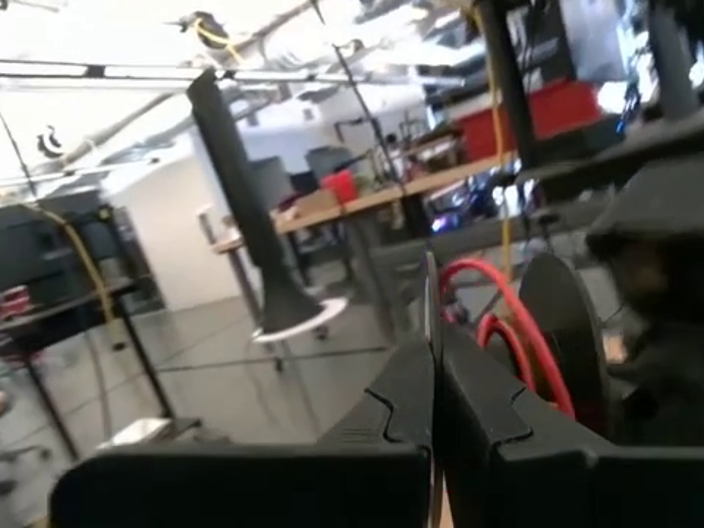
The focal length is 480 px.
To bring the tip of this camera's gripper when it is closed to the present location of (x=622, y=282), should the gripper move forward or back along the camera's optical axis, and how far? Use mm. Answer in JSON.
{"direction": "forward", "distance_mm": 39}

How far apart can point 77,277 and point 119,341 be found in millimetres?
378

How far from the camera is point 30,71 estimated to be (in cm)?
300.2

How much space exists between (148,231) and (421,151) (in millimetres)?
4371

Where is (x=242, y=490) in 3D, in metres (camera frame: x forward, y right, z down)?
(0.035, -0.008, 0.016)

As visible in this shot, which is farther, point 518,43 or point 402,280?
point 402,280

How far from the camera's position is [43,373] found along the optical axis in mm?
2381

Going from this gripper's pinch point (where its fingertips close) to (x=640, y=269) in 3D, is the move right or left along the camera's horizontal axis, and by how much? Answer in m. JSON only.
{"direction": "right", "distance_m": 0.069}

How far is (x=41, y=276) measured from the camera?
2.283 metres

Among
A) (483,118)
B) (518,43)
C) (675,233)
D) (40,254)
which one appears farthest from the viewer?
(40,254)

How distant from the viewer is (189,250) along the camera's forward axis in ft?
19.099

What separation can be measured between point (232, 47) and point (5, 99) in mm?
2241

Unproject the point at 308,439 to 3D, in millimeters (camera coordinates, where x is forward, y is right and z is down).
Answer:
(2265, -201, 832)

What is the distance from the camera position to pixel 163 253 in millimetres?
5803

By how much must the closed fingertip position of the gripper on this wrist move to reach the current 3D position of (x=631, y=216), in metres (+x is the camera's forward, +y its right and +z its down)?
(0.023, 0.062, -0.034)

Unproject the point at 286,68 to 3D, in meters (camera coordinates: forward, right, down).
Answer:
(5.183, -0.691, -2.103)

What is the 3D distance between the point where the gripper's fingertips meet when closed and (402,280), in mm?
2564

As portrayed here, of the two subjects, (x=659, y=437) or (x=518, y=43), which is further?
(x=518, y=43)

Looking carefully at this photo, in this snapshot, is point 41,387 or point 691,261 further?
point 41,387

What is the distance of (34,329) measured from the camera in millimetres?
2280

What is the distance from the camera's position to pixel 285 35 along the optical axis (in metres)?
5.042

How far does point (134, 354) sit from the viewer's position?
104.08 inches

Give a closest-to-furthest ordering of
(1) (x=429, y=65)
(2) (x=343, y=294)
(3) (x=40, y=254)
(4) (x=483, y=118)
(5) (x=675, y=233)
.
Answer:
(5) (x=675, y=233) < (4) (x=483, y=118) < (3) (x=40, y=254) < (2) (x=343, y=294) < (1) (x=429, y=65)

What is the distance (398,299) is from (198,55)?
3.282 m

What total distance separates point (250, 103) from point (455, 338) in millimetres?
5655

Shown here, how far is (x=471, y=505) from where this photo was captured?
70 mm

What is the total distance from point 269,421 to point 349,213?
47.80 inches
